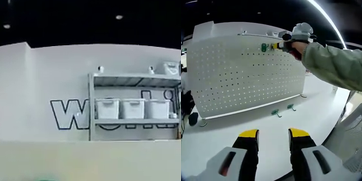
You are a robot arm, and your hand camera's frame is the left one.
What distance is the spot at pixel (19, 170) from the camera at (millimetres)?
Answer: Roughly 112 mm.
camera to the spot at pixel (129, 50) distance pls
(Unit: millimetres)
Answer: Roughly 2891 mm.
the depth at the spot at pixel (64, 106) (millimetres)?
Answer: Roughly 2616 mm.
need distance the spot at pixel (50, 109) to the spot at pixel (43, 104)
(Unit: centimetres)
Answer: Roughly 13.1 cm.
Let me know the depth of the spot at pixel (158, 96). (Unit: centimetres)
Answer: Roughly 275.9 cm.
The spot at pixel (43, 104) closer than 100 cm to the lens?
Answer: Nope.
